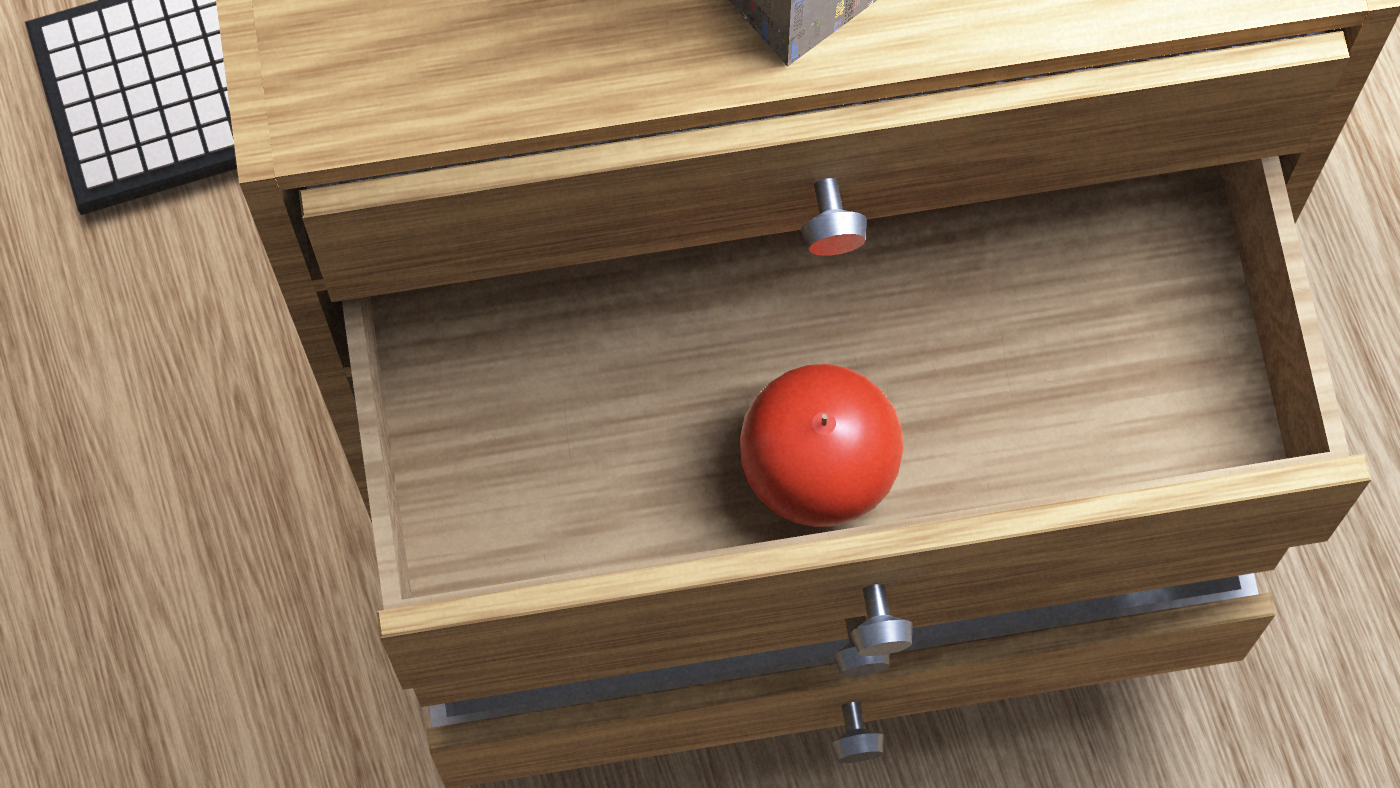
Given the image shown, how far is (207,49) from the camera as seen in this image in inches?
75.16

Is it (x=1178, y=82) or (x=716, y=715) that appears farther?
(x=716, y=715)

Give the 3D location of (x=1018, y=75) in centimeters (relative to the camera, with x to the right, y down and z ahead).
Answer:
(12.9, -12.9, 126.2)

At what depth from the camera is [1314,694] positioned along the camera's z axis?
5.898ft

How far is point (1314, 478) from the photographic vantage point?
133.9 cm

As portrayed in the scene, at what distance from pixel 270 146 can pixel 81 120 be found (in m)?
0.687

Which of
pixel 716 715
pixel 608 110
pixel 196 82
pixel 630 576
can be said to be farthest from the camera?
pixel 196 82

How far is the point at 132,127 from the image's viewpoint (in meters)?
1.894

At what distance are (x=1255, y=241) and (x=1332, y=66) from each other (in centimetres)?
17.7

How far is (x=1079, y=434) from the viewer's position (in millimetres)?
1451

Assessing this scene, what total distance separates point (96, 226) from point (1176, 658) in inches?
27.90

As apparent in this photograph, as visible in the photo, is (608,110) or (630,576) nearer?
(608,110)

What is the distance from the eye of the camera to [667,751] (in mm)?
1645

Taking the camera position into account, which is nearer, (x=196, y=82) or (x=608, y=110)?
(x=608, y=110)

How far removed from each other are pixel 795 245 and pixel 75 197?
0.584 m

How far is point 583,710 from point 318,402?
0.377m

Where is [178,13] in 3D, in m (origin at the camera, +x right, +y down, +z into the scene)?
(-0.320, -0.234, 1.916)

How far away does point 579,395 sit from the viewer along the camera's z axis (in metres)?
1.458

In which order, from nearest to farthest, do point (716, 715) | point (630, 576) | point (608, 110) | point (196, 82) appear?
point (608, 110), point (630, 576), point (716, 715), point (196, 82)

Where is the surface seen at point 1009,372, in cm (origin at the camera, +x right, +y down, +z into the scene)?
(14.5, -1.0, 146.0)

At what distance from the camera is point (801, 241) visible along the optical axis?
1.481 meters

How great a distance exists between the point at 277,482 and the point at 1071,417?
1.881 feet

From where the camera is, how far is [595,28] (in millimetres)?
1255
